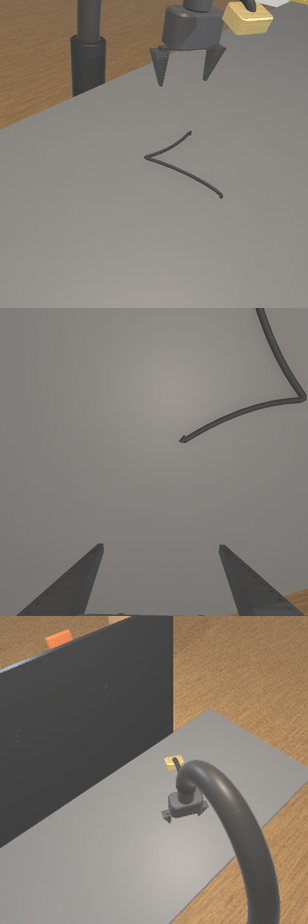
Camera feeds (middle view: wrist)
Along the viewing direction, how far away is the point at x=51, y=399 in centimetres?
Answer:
18.4 cm
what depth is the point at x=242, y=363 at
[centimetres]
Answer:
17.1 cm
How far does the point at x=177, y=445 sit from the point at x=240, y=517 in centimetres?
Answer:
10.5 cm
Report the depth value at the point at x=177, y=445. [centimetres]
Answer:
19.3 cm
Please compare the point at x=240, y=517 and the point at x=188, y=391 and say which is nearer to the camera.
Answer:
the point at x=188, y=391
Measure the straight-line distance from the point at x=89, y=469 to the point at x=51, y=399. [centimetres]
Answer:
7.3 cm
